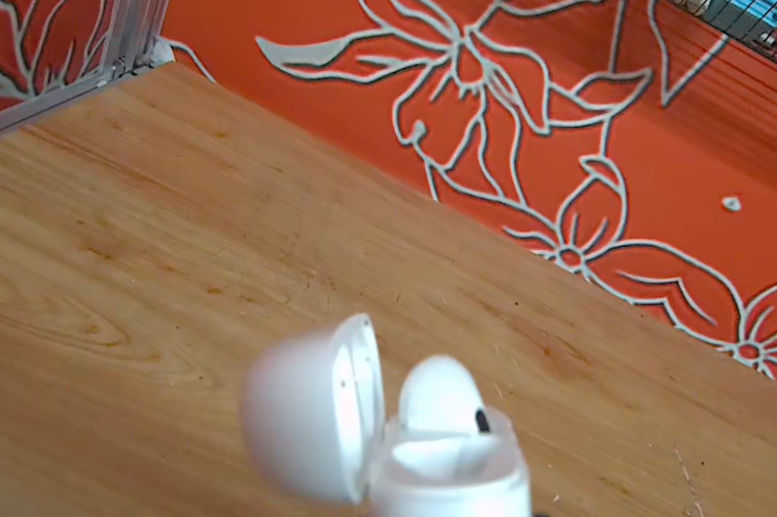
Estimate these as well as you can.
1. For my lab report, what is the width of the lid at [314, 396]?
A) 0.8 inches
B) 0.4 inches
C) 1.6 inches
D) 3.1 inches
A)
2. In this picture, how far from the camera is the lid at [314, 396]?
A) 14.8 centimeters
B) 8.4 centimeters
B)
